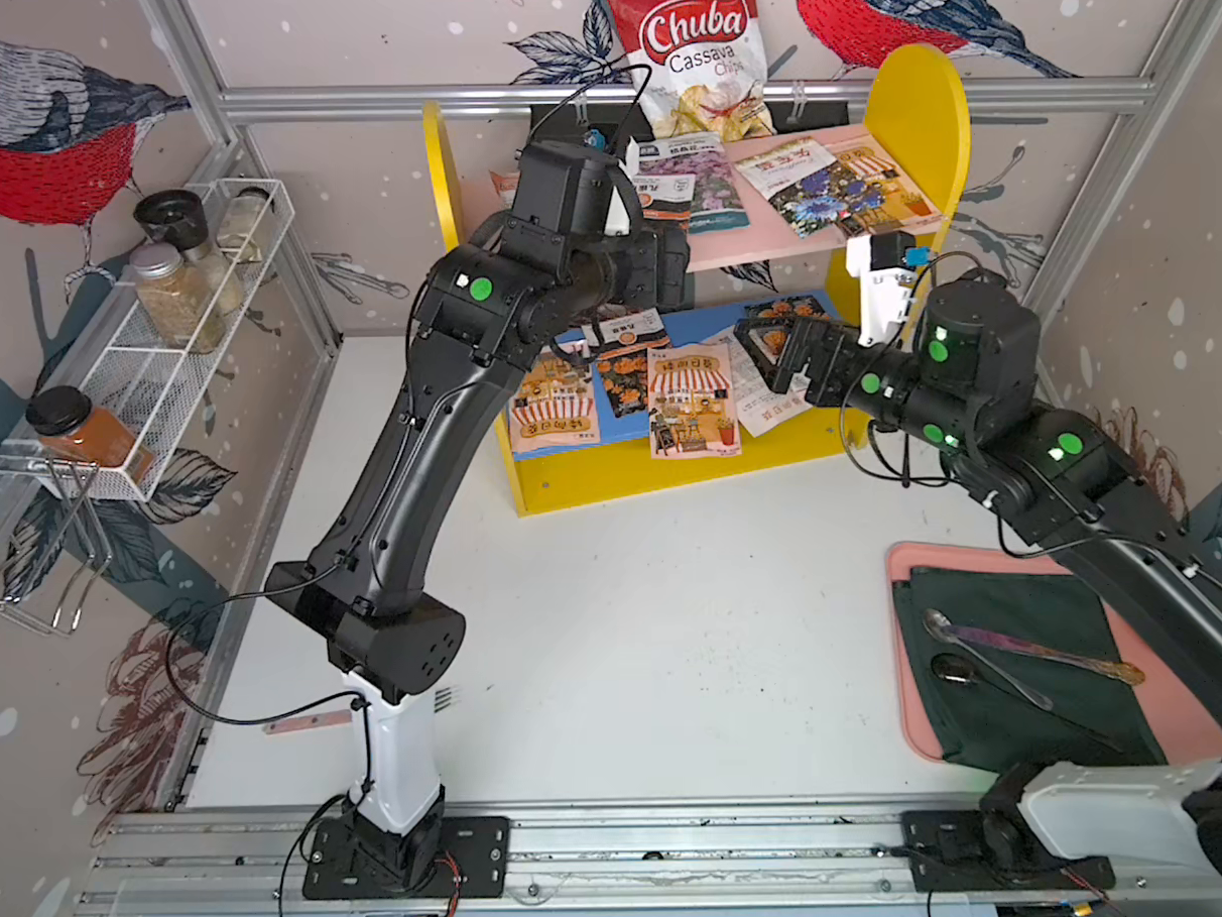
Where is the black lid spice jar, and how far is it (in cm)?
(176, 218), 74.1 cm
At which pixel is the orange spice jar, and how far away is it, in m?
(110, 442), 0.642 m
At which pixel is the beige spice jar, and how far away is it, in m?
(177, 309), 0.734 m
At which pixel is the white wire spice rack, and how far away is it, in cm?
(108, 420), 64.0 cm
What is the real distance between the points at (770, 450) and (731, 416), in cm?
6.6
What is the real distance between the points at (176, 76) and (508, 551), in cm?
72.2
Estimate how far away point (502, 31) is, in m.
0.917
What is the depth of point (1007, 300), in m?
0.491
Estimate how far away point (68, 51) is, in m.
0.733
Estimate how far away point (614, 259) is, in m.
0.582
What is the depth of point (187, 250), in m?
0.760
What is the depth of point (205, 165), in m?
0.936
